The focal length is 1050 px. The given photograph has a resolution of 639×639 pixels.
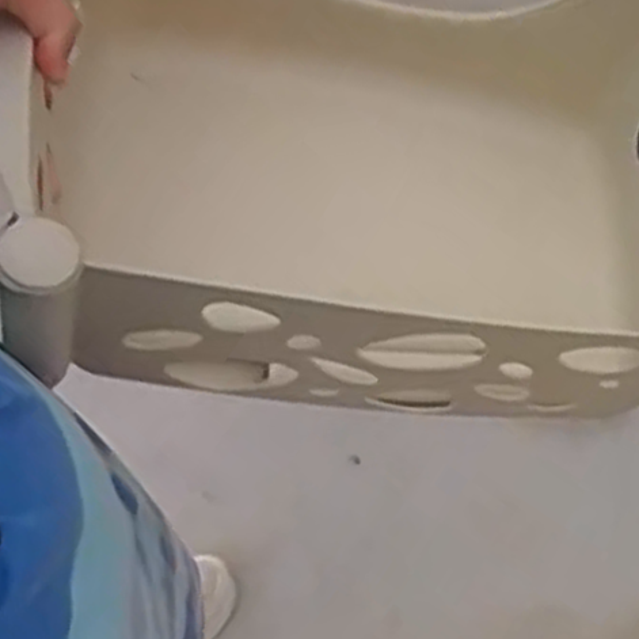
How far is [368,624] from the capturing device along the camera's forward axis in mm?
1310

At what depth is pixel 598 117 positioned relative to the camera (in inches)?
30.53

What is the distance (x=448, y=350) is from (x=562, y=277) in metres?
0.28

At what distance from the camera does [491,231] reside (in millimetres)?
838

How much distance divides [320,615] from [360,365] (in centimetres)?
82.7

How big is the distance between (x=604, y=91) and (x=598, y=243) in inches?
4.37

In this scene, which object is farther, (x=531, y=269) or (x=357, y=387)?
(x=531, y=269)

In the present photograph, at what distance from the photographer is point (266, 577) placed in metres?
1.33

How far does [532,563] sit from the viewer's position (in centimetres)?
133.7

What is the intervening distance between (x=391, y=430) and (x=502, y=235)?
2.106 ft

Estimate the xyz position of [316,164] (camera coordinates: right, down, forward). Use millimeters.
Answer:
(0, -123, 868)

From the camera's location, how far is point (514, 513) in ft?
4.54

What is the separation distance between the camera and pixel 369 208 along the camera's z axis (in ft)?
2.83

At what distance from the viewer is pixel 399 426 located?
1.44 metres

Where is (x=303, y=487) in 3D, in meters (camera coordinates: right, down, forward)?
(-0.020, 0.224, 1.402)

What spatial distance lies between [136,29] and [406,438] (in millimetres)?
871

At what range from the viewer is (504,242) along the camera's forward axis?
0.83 metres

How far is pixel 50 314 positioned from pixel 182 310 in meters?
0.06

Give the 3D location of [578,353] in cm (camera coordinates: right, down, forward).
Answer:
(13.9, 1.8, 55.4)
